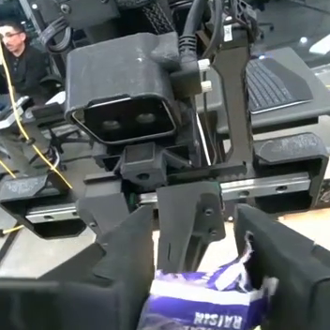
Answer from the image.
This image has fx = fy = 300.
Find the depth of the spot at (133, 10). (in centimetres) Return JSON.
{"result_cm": 18.7}
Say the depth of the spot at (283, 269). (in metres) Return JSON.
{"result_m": 0.070}
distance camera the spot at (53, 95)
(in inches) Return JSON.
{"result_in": 93.0}
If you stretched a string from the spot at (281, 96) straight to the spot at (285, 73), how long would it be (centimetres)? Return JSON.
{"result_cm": 20.6}
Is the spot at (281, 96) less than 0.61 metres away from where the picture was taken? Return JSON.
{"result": false}
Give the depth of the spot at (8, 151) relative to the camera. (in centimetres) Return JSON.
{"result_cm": 299.9}
